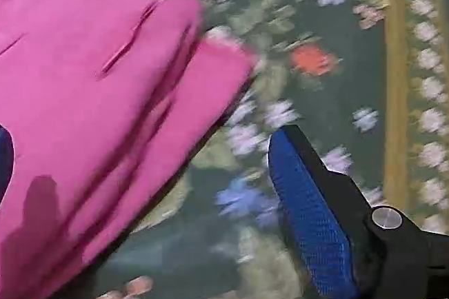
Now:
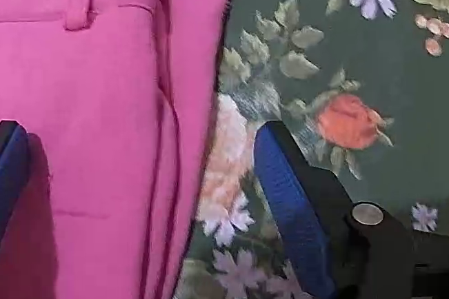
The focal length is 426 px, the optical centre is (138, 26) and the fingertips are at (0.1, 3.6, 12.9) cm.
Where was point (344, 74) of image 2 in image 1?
[308, 34]
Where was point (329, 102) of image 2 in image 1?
[297, 48]
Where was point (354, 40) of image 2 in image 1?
[314, 15]
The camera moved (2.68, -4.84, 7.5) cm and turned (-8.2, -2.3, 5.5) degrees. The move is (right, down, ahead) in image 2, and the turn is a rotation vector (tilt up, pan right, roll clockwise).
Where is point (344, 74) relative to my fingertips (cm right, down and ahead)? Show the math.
In image 1: (308, 34)
Lens distortion: significant, but it mostly cancels in the depth
Without the rotation = (308, 34) rotated by (8.2, 2.3, -5.5) degrees = (327, -45)
Disparity in y = -45 − 74 = -119 px
Pixels from centre = -45 − 26 = -71 px
Depth = (focal length × move down − pixels from centre × move ahead) / disparity = (426 × (-4.84) − (-71) × 7.5) / (-119) = (-2061.84 − (-532.5)) / (-119) = -1529.34 / (-119) = 12.9 cm
Right of the camera ≈ 6.8 cm
Down from the camera ≈ 1.6 cm
Offset = (right, down, depth) − fingertips = (6.8, 1.6, 12.9) − (0.1, 3.6, 12.9) = (6.7, -2.0, 0.0) cm
Between the fingers? no
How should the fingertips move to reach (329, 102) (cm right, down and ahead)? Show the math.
In image 1: (297, 48)
Lens distortion: significant, but it mostly cancels in the depth
Without the rotation = (297, 48) rotated by (8.2, 2.3, -5.5) degrees = (316, -30)
Disparity in y = -30 − 102 = -132 px
Pixels from centre = -30 − 26 = -56 px
Depth = (focal length × move down − pixels from centre × move ahead) / disparity = (426 × (-4.84) − (-56) × 7.5) / (-132) = (-2061.84 − (-420)) / (-132) = -1641.84 / (-132) = 12.4 cm
Right of the camera ≈ 6.0 cm
Down from the camera ≈ 2.4 cm
Offset = (right, down, depth) − fingertips = (6.0, 2.4, 12.4) − (0.1, 3.6, 12.9) = (5.9, -1.2, -0.5) cm
Between the fingers? no
